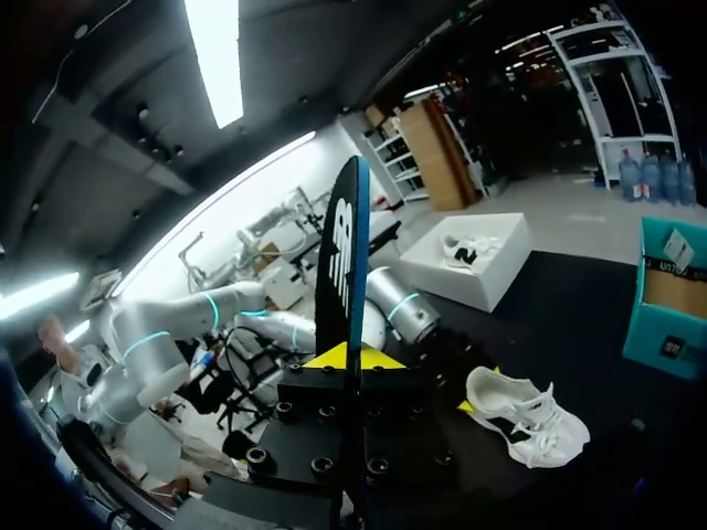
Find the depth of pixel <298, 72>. Around 289.3 centimeters.
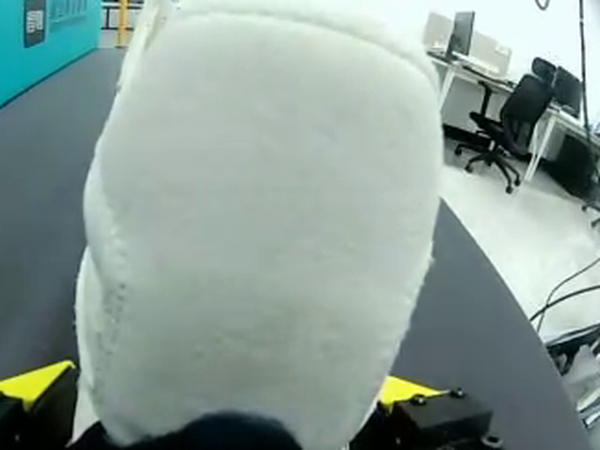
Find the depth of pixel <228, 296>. Around 5.2 centimeters.
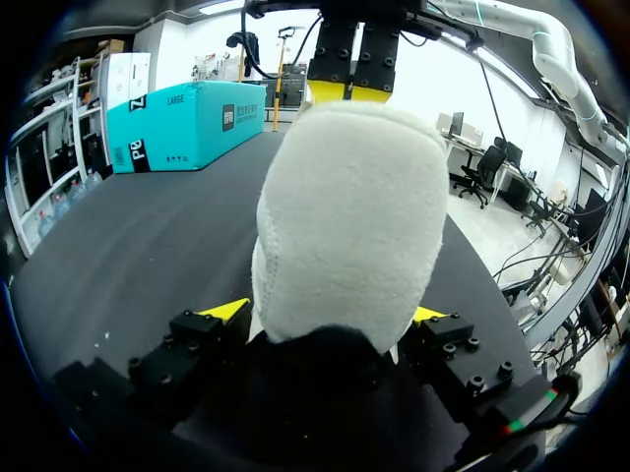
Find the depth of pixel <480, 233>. Around 179.7 centimeters.
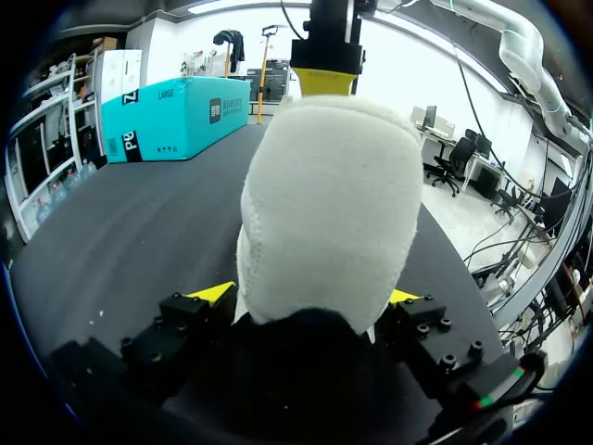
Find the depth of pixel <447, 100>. Around 239.0 centimeters.
